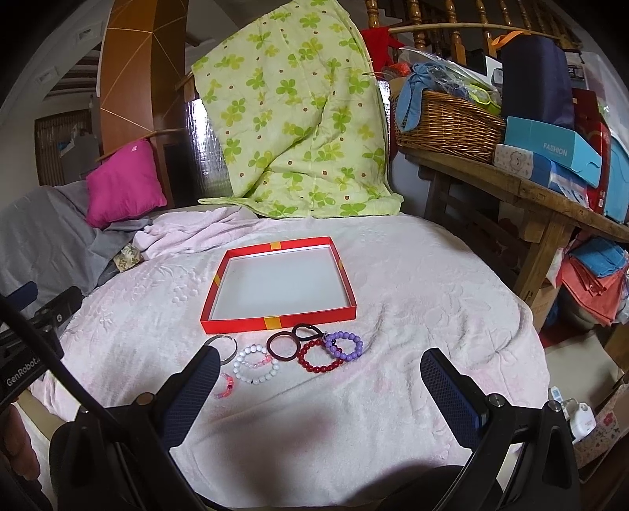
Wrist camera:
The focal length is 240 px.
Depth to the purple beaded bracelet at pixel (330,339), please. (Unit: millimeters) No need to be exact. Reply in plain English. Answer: Approximately 354 mm.
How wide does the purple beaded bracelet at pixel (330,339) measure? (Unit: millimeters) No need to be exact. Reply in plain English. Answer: It measures about 57 mm.
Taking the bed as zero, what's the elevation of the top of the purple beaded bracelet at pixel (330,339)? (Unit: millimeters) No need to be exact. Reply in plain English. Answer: Its top is 17 mm up.
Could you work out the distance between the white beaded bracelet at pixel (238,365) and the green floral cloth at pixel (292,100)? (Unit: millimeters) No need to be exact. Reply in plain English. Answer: About 1026 mm, straight-line.
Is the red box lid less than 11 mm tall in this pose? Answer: nope
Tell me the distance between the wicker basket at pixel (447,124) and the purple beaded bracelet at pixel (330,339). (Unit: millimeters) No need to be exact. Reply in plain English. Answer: About 750 mm apart.
